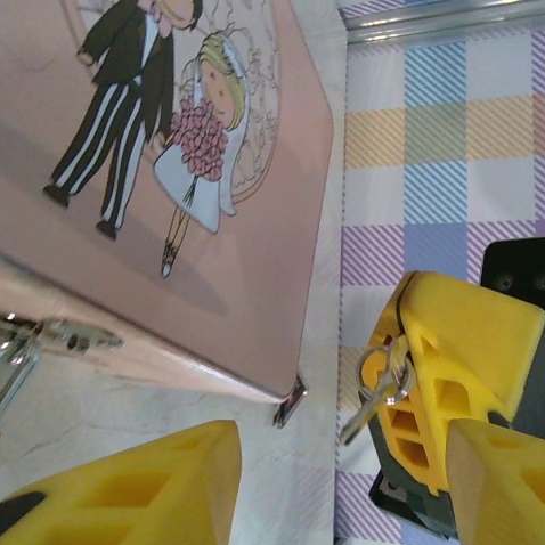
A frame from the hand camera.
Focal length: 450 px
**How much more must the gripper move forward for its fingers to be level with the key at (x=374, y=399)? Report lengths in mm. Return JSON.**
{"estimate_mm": 32}

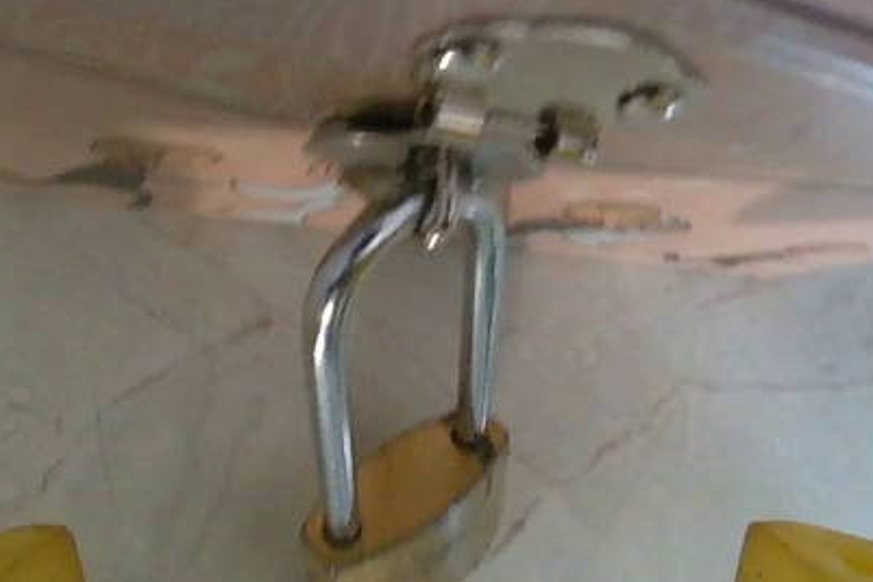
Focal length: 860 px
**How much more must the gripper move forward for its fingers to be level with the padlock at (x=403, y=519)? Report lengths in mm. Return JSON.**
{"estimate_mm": 13}

